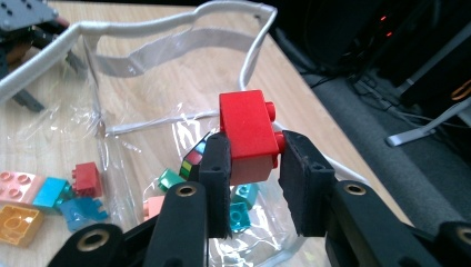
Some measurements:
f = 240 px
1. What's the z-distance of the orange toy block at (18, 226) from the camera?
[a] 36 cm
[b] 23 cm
b
